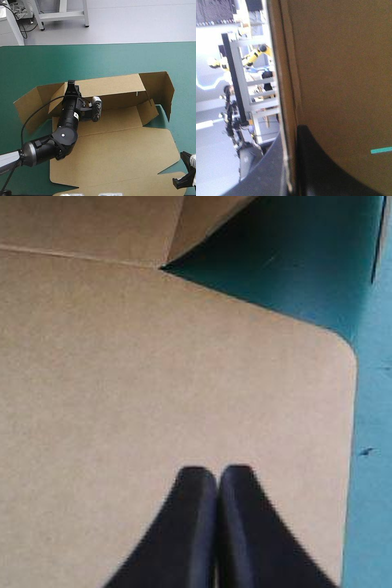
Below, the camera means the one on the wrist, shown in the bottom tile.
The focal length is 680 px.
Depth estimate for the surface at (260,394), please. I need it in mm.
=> Maybe 287 millimeters.
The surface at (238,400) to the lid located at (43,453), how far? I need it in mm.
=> About 82 millimeters.
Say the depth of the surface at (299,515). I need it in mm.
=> Depth: 260 millimeters.
